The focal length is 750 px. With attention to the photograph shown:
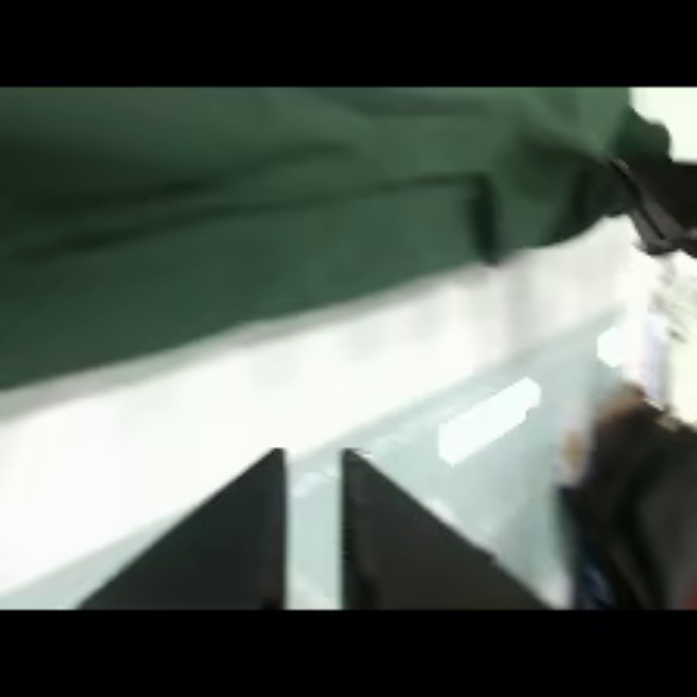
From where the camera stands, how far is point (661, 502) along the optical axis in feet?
2.525

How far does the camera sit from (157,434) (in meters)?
0.320

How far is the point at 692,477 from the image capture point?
2.576 feet

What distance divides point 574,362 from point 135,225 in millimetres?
555

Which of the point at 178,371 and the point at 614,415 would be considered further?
the point at 614,415

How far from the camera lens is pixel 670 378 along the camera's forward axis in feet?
3.313

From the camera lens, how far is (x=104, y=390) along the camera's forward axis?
0.973 feet

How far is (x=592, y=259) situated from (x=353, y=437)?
0.429 meters

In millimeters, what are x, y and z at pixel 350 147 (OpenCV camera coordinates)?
(13, -106, 373)

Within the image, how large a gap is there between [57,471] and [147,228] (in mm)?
99

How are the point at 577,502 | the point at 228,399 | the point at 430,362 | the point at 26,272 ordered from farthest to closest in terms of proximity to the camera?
1. the point at 577,502
2. the point at 430,362
3. the point at 228,399
4. the point at 26,272

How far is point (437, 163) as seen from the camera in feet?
1.501

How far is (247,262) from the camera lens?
0.337 metres

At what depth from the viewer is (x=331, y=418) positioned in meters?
0.421

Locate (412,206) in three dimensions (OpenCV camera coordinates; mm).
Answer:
(53, -93, 450)

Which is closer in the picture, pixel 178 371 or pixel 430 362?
pixel 178 371

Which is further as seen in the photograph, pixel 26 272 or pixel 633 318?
pixel 633 318

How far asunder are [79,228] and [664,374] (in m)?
0.909

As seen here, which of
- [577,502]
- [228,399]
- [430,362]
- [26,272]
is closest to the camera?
[26,272]

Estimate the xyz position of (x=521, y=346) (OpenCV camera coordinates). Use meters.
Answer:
(0.165, -0.011, 0.627)

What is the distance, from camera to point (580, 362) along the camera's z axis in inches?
29.58

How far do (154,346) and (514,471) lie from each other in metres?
0.421

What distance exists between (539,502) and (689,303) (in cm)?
52.8
